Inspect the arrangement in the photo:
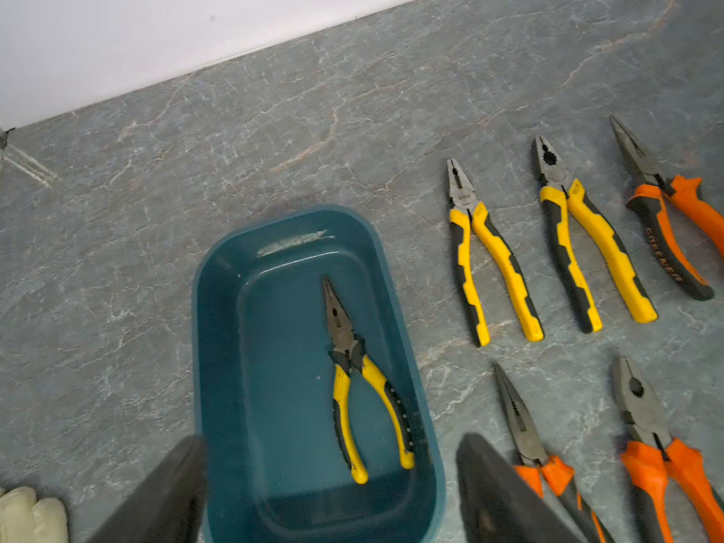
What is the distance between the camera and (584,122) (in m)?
0.383

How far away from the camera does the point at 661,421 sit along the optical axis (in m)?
0.284

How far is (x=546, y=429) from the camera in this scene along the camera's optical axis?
301 millimetres

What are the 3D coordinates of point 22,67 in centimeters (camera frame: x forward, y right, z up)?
(43.2, -47.1, 26.5)

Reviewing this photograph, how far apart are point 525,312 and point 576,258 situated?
74 millimetres

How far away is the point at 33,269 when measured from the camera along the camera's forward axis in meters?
0.398

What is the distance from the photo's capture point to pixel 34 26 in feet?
1.300

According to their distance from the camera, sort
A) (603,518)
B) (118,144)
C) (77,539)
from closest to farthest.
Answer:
(603,518) → (77,539) → (118,144)

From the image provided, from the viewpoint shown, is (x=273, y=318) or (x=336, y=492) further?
(x=273, y=318)

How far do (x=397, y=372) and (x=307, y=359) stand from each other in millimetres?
82

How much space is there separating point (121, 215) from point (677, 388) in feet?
1.852

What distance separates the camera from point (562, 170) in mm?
352

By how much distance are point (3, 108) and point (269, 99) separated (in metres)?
0.427

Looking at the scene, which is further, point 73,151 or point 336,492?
point 73,151

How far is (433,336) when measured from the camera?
33.0 centimetres

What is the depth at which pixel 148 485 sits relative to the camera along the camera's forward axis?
72 mm

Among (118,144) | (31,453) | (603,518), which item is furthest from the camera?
(118,144)

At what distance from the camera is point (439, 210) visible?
36.8 centimetres

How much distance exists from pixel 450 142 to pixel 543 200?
10.8 cm

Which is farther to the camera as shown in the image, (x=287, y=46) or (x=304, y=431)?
(x=287, y=46)

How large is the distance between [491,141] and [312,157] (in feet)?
0.631

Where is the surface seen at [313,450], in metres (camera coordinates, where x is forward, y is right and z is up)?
(0.306, -0.043, -0.141)

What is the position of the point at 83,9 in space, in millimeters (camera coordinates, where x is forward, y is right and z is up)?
(394, -348, 306)
